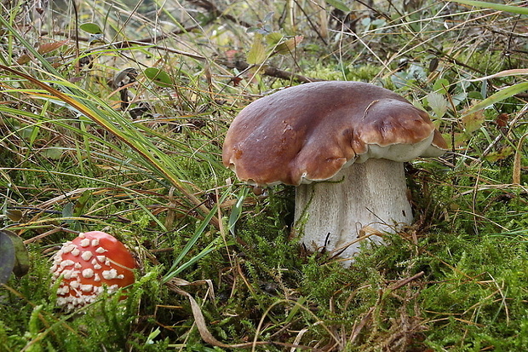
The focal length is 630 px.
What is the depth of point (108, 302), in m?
0.401
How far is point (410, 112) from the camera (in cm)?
43.8
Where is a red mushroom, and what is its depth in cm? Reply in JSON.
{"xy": [91, 268], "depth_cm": 40.8}
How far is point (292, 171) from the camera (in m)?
0.439
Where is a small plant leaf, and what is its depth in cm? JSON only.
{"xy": [237, 210], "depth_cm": 44.7}
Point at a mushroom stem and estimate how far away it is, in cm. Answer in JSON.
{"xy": [352, 207], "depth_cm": 48.8}
